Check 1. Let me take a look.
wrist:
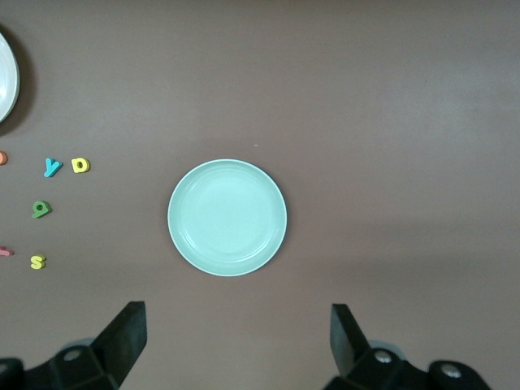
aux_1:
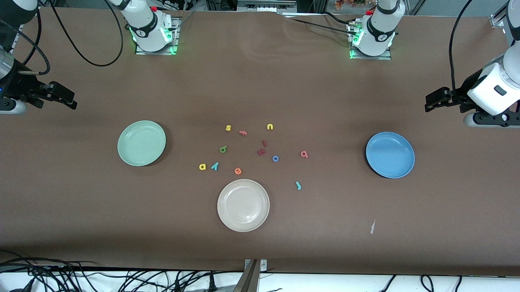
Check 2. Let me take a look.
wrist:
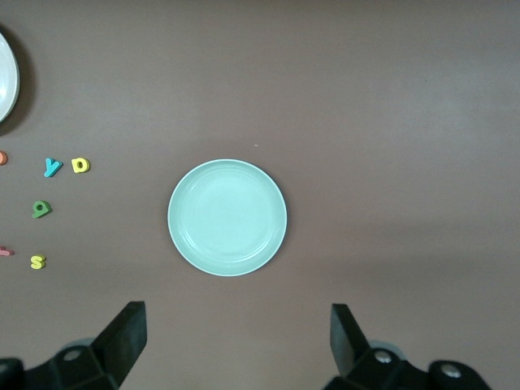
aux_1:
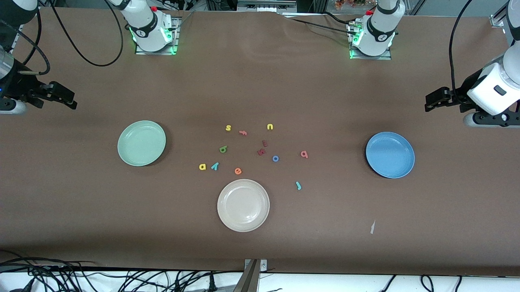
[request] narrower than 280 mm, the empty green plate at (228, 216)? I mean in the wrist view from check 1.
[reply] yes
